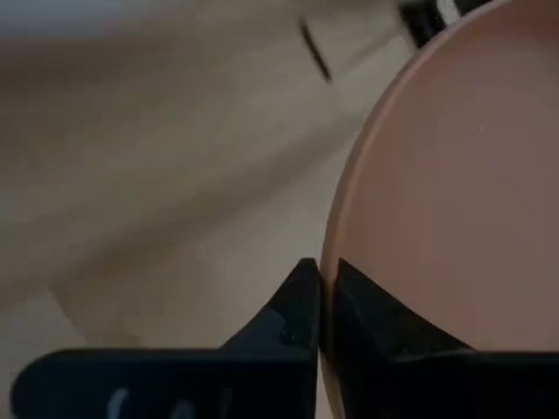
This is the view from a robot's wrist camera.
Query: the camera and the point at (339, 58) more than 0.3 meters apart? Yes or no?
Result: Yes
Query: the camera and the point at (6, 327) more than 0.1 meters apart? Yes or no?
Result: Yes
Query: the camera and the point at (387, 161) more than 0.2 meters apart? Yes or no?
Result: No
